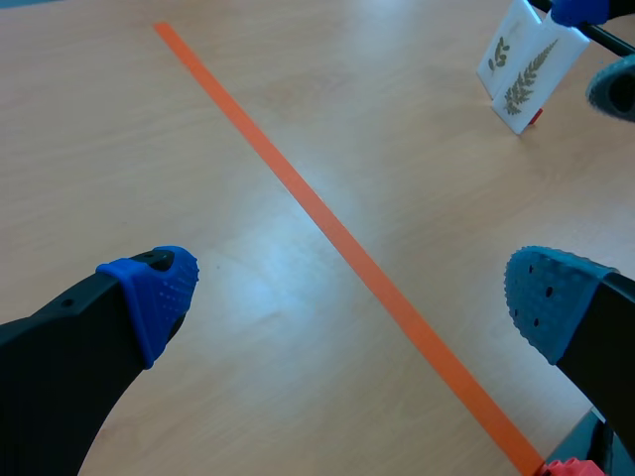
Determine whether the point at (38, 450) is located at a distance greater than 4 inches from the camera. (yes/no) no
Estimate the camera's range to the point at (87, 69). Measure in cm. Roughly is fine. 39 centimetres
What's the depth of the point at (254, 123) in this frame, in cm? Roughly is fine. 38 centimetres
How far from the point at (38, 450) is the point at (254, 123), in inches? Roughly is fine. 14 inches
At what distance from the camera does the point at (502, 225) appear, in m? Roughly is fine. 0.35 metres
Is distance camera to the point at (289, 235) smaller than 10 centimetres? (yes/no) no
